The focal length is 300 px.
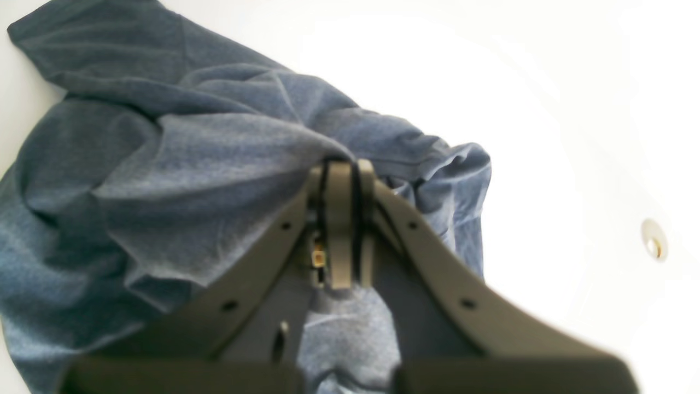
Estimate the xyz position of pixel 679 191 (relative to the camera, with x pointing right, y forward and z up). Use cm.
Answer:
(55.9, 49.9, 1.0)

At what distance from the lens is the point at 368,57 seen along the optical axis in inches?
14.44

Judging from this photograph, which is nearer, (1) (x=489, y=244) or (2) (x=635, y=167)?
(1) (x=489, y=244)

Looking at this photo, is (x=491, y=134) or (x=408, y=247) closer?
(x=408, y=247)

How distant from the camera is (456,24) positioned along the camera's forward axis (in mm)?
455

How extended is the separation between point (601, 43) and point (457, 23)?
0.240m

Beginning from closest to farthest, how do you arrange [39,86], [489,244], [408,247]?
[408,247] < [39,86] < [489,244]

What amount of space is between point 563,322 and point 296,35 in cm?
44.8

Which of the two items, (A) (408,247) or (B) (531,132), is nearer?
(A) (408,247)

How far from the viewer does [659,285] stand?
0.425 meters

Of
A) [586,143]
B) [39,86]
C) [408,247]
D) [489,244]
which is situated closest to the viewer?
[408,247]

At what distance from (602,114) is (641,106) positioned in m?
0.060

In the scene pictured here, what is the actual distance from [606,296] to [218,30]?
556 mm

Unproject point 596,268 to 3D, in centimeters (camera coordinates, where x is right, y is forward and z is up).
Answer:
(32.4, 39.1, -9.4)

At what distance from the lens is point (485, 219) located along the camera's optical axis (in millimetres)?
353

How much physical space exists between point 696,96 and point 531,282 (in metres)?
0.428

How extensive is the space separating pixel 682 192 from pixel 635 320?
28.1 centimetres

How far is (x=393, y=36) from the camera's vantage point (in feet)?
1.294

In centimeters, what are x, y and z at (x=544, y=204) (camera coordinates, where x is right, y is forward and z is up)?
(25.7, 39.5, -0.9)

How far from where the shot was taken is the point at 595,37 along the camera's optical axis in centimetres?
47.5

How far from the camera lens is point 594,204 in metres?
0.432

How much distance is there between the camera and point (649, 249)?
0.445 metres

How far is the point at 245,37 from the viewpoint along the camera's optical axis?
31.5cm
